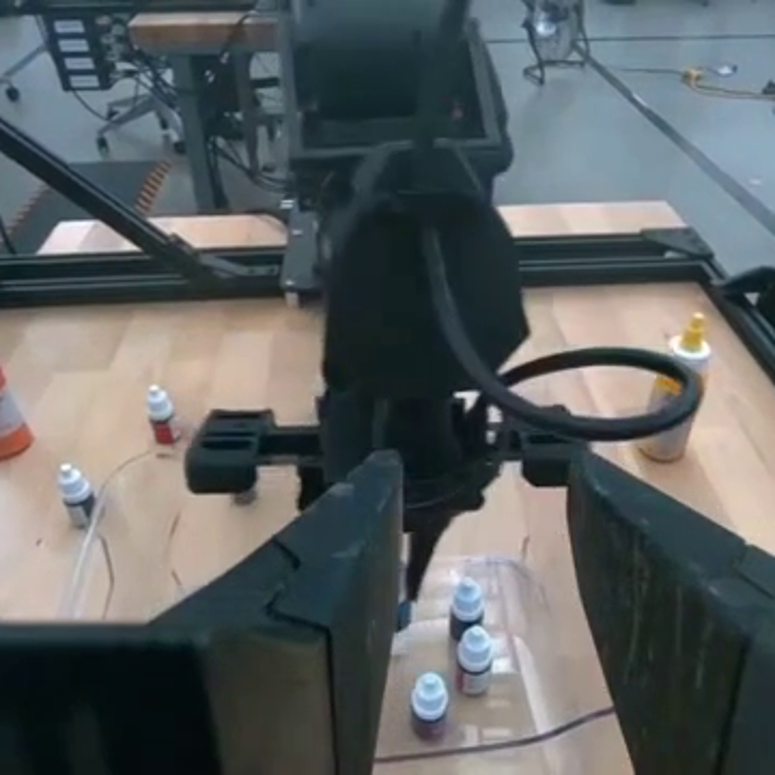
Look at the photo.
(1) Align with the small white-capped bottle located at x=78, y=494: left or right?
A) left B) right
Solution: A) left
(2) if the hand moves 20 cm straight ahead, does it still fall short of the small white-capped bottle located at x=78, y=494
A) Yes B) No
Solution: A) Yes
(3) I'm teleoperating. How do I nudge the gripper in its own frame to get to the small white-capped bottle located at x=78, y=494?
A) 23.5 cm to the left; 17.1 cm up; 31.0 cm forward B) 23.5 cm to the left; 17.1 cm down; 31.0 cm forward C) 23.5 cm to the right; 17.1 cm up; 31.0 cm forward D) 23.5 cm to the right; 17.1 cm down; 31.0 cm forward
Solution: B) 23.5 cm to the left; 17.1 cm down; 31.0 cm forward
